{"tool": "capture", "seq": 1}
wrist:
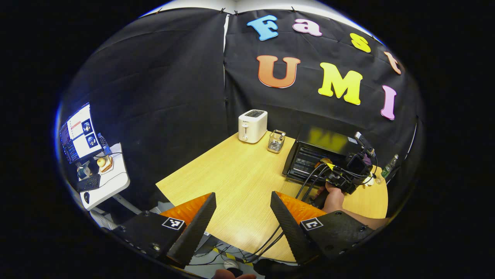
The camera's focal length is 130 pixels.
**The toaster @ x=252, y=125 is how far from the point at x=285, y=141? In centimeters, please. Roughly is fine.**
25 cm

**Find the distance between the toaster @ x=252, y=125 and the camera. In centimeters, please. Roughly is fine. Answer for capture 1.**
62 cm

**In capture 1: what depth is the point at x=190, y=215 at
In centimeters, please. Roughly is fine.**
8 cm

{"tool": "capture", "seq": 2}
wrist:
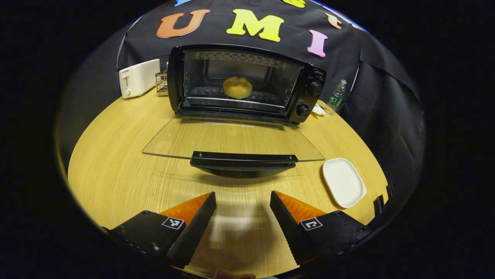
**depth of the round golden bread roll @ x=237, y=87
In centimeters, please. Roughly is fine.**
25 cm

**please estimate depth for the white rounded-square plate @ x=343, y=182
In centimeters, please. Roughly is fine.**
20 cm

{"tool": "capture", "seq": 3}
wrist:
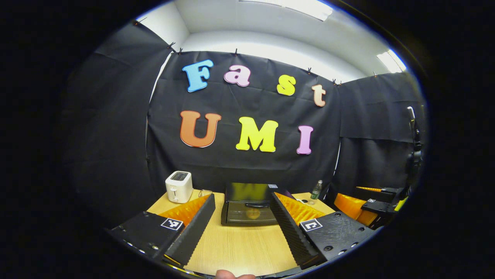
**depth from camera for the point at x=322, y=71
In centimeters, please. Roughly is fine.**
103 cm

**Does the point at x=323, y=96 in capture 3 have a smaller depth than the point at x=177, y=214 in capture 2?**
nope

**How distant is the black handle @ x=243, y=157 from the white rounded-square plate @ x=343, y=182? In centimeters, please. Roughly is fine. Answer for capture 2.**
23 cm

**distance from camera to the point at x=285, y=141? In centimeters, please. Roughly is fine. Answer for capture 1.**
72 cm

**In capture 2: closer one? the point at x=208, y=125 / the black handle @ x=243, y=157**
the black handle @ x=243, y=157

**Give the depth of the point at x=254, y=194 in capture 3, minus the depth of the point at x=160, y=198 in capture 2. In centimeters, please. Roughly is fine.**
37 cm

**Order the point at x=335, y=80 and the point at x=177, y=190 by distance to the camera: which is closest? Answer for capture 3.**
the point at x=177, y=190

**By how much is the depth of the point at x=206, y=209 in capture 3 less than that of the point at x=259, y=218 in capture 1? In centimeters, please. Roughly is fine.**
21 cm

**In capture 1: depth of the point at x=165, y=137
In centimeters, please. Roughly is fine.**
68 cm

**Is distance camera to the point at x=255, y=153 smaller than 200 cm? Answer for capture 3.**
yep

